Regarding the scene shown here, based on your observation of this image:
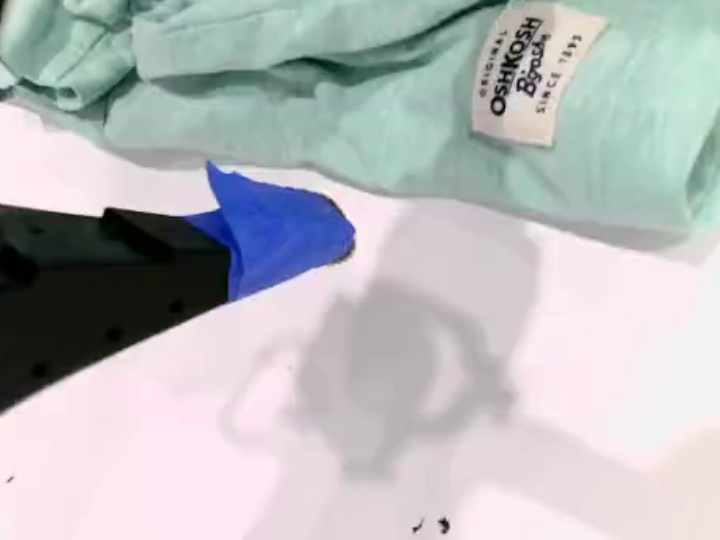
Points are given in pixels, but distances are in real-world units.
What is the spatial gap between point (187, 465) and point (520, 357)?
0.127m

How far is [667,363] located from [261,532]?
0.135 metres

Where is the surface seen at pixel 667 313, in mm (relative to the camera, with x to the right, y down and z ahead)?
(69, 10, 137)

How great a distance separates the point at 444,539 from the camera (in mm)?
165

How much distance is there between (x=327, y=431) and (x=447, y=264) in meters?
0.064

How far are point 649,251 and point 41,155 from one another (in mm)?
240

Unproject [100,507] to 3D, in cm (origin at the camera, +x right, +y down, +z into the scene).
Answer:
(-10.0, 9.1, 23.9)

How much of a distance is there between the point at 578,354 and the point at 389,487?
0.218 feet

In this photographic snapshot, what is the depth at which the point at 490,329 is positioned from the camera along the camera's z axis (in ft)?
0.526

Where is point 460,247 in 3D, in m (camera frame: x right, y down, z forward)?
(0.027, -0.006, 0.166)

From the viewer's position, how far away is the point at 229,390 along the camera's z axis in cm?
20.9

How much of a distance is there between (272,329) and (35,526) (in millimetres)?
150

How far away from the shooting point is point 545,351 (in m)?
0.152

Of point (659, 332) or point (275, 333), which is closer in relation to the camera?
point (659, 332)

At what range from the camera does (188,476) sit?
0.217 meters

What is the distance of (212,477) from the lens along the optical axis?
21.2 cm

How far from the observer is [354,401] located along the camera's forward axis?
0.600 ft

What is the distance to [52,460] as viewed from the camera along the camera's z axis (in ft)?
0.842

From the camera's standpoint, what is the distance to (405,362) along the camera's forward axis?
17.4cm
